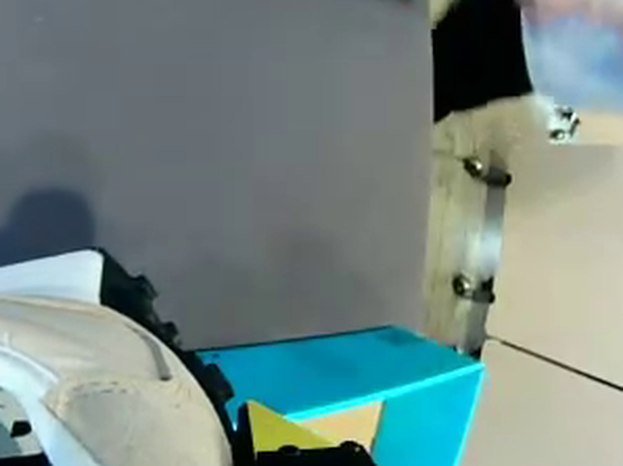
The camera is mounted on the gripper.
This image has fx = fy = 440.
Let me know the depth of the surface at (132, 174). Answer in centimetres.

34.1 cm.

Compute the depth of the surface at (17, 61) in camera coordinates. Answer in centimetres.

27.5 cm.

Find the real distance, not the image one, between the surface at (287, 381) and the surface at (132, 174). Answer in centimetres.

21.4 cm.

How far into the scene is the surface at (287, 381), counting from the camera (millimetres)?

346 mm.

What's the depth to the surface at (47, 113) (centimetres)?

29.5 cm.

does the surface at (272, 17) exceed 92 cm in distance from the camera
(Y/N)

N.

